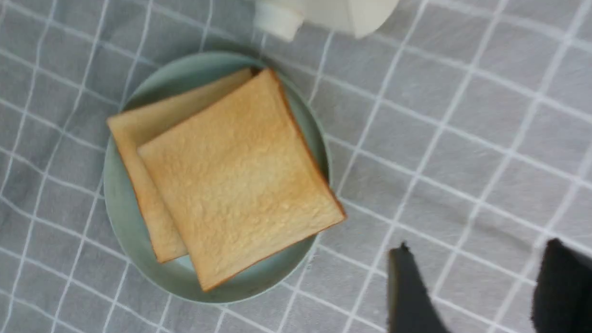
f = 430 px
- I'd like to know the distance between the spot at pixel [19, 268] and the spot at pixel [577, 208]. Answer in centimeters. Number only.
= 47.2
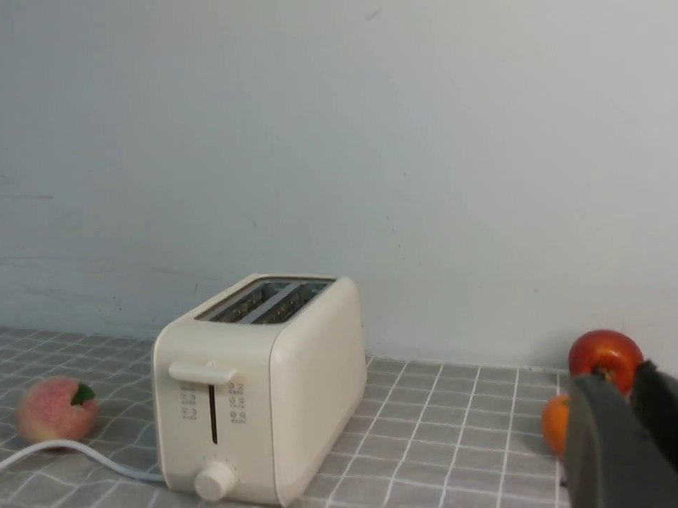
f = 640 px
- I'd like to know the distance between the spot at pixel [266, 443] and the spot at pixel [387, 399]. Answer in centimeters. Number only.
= 25.8
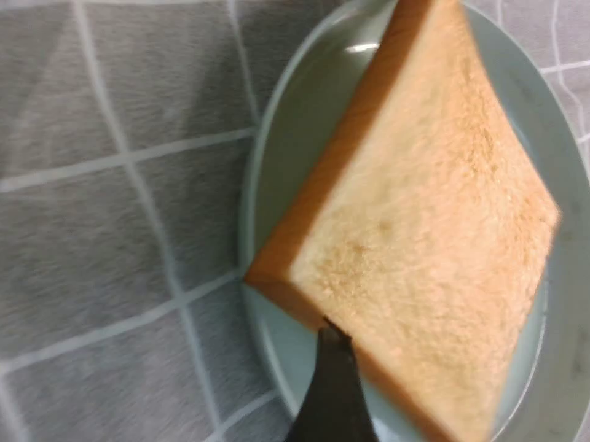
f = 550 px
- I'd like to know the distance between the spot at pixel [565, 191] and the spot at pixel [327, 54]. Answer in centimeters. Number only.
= 15.1
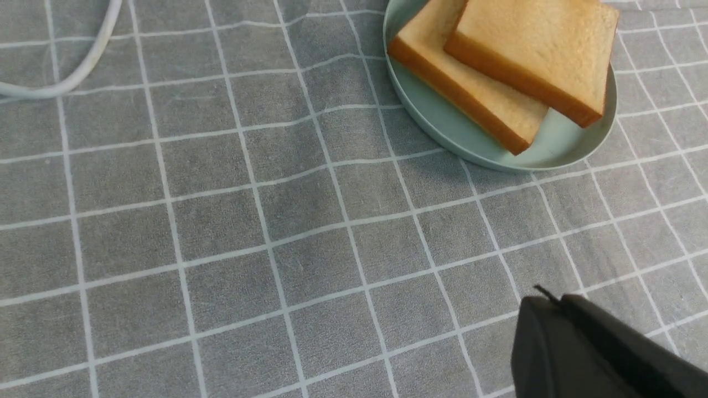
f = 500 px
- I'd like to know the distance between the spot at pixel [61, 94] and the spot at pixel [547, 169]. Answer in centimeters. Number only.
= 29.6
